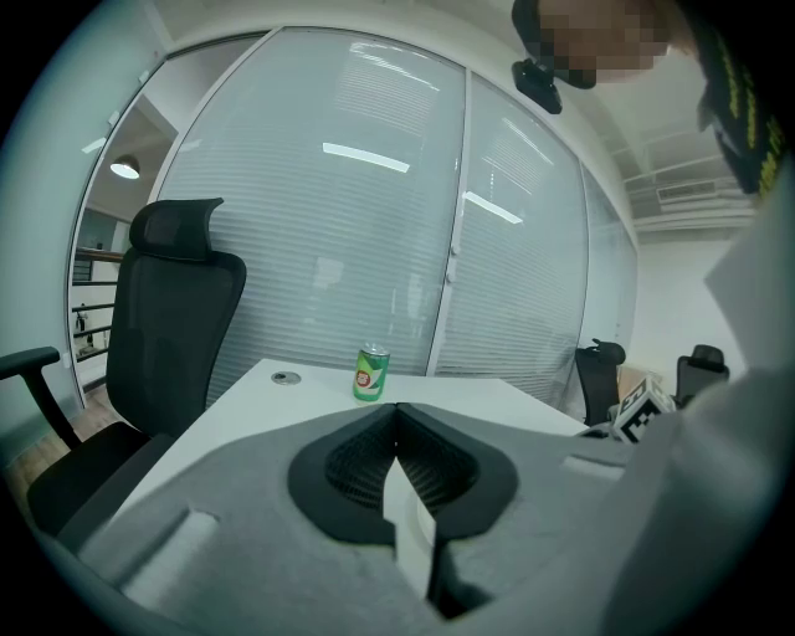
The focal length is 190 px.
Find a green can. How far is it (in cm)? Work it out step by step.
Position in the image: (370, 373)
Edges: (356, 371), (385, 376)
Size in pixels = √((385 - 356)² + (376 - 371)²) = 29 px
Real size ≈ 5.9 cm
Distance from the camera = focal length × real size / size in pixels = 190 × 5.9 / 29 = 38.7 cm
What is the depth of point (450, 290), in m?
0.613
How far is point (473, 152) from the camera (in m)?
0.596
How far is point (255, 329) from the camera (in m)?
0.481
